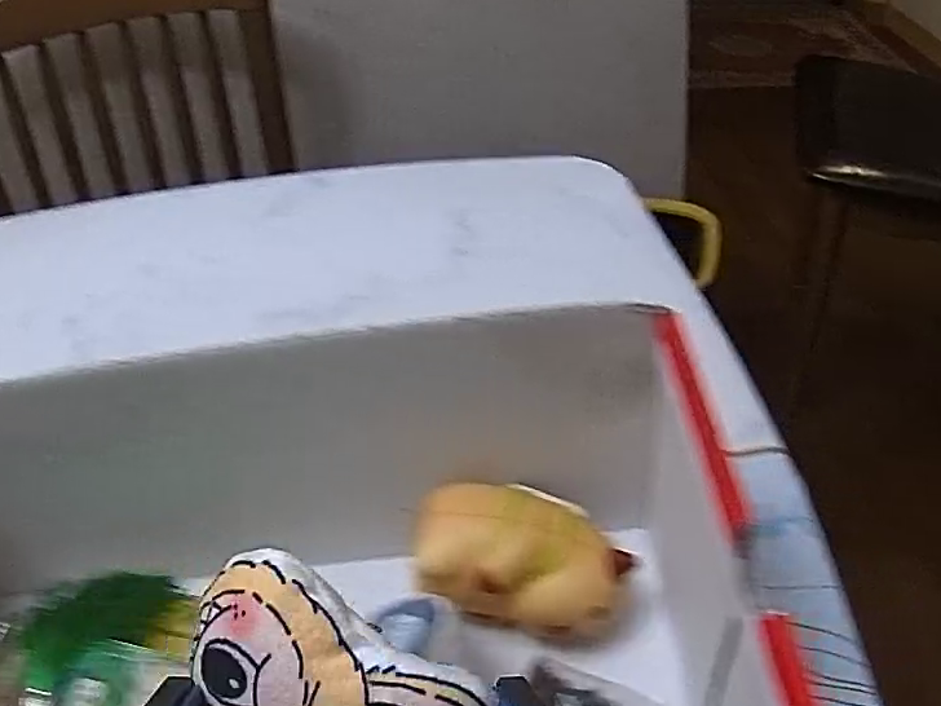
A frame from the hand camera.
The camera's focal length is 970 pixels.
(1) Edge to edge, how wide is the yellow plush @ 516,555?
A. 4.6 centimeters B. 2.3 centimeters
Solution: A.
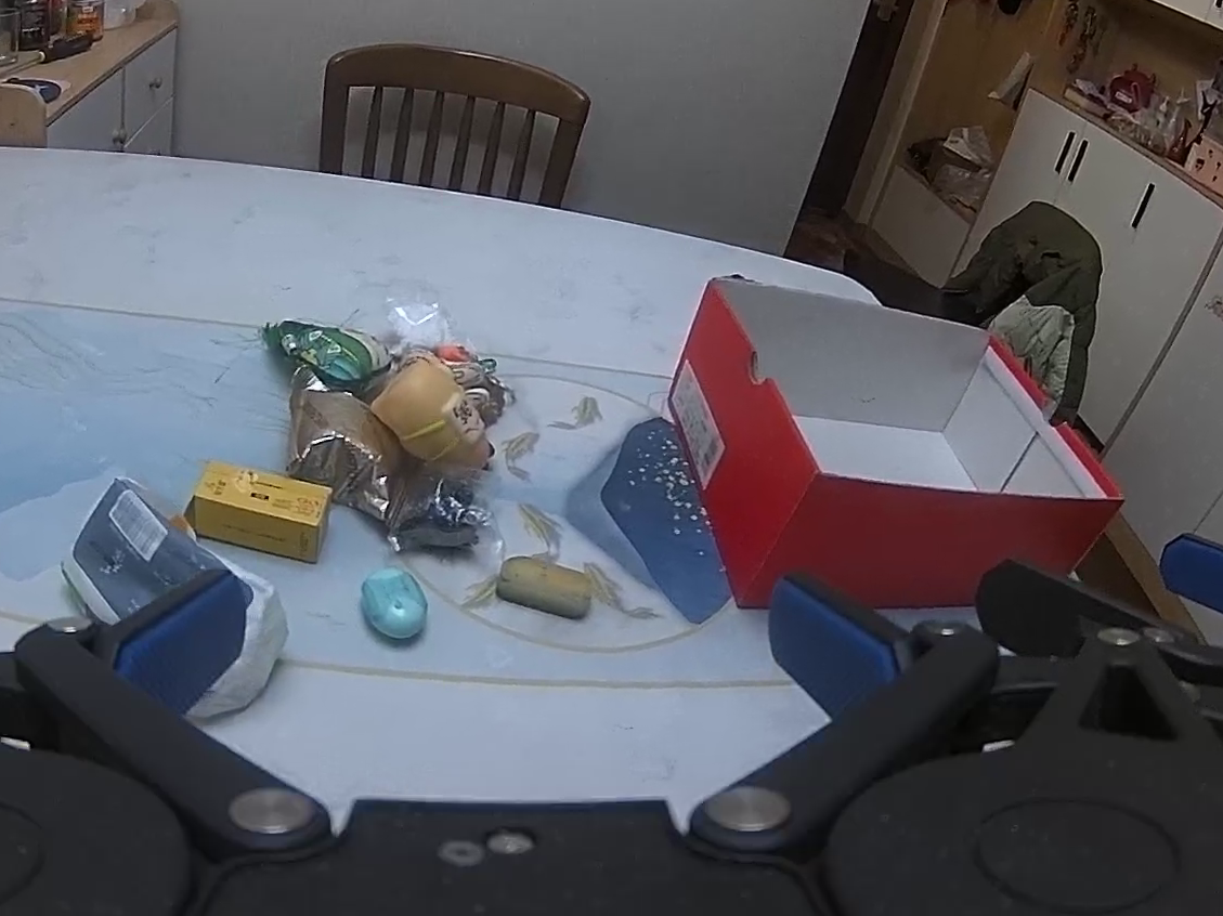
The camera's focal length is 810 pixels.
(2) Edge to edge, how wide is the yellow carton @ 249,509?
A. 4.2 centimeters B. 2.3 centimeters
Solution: A.
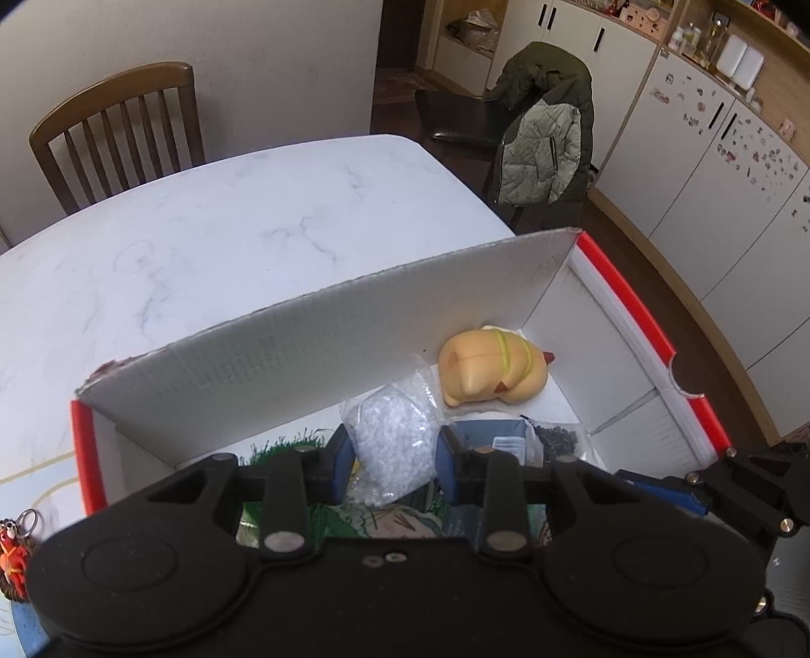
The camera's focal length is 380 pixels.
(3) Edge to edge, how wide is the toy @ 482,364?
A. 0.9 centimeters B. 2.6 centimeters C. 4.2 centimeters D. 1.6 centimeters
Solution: C.
